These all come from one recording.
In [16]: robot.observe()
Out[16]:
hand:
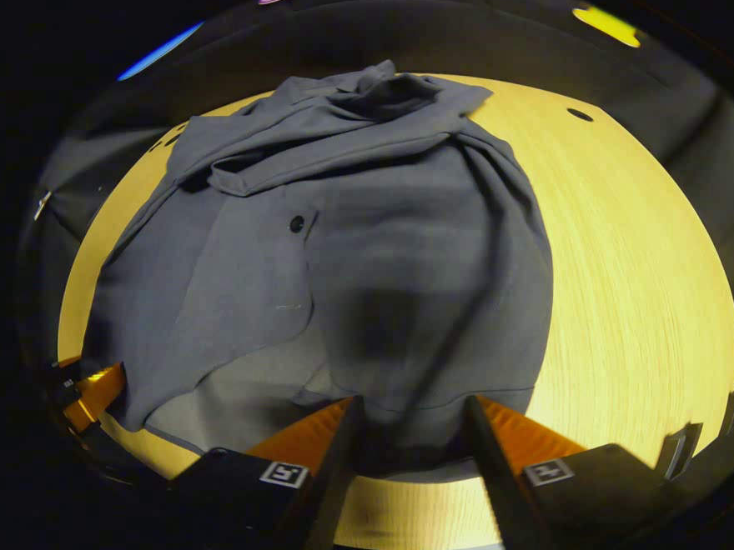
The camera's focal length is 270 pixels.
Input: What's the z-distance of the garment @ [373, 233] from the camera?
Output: 17.7 centimetres.
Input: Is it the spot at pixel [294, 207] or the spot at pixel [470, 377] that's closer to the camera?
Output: The spot at pixel [470, 377].
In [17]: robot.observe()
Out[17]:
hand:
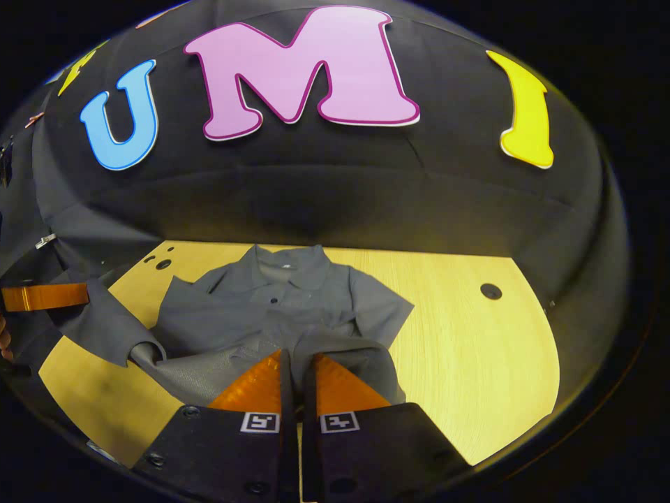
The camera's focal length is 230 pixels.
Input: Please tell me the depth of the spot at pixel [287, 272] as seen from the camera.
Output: 47.2 centimetres.
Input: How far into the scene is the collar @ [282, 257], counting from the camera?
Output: 52.1 centimetres.
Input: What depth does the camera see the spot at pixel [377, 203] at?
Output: 42.6 centimetres.
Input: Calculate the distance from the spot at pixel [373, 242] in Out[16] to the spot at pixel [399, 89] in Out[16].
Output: 18.8 centimetres.
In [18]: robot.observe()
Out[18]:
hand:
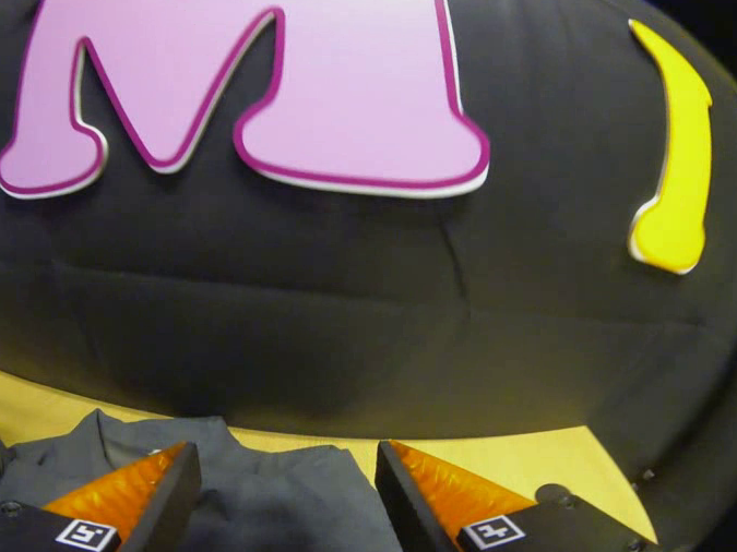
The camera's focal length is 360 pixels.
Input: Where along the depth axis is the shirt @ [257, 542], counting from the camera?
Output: 20.8 centimetres.
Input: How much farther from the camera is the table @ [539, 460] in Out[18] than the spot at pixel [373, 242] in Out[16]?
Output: 19.5 centimetres.
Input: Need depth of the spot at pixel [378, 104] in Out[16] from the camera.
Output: 22.8 centimetres.
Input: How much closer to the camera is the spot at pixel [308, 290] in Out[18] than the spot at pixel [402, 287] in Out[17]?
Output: 18.2 centimetres.
